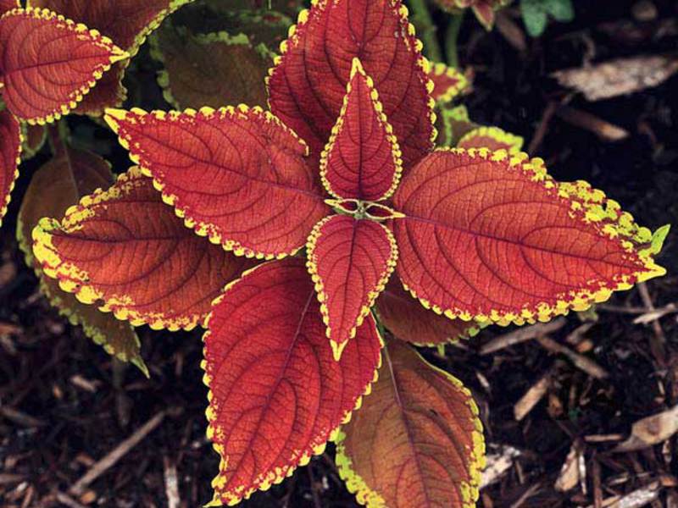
The estimate for the length of the red leaf at (513, 238) is 74 mm.
The width across the plant stem at (453, 40) works out to 5 mm.
Measured end to end, the wood chip at (522, 335) is approximately 33 mm.
The wood chip at (522, 335) measures 5 mm across.
